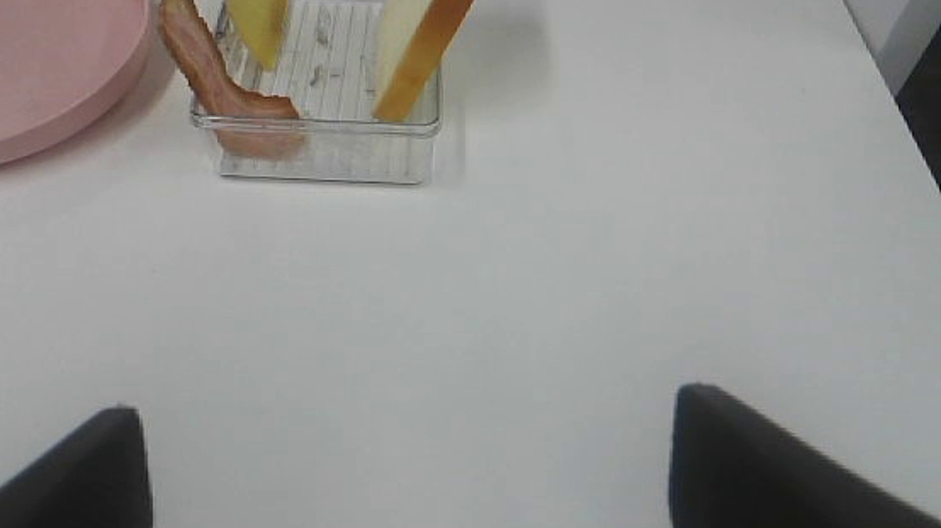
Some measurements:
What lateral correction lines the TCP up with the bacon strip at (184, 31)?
Around 4.0 in left.
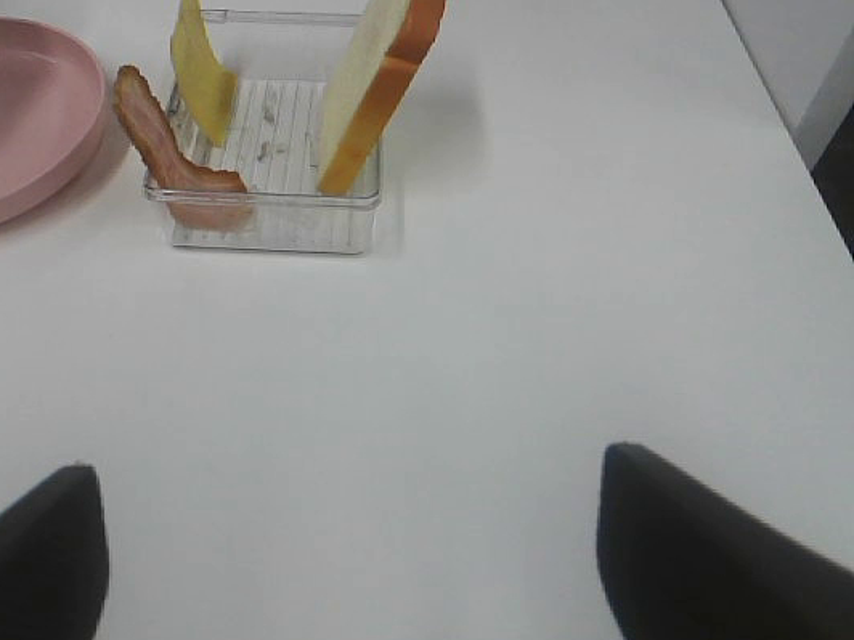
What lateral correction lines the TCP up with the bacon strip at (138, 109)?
Around 4.0 in left.
